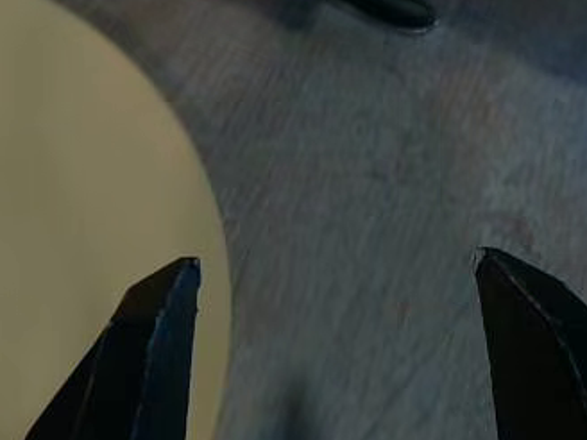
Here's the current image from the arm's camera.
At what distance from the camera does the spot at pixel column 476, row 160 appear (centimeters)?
21.8 centimetres.

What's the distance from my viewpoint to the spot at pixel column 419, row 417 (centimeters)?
18.0 centimetres.

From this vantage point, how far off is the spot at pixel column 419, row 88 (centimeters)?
22.6 centimetres.

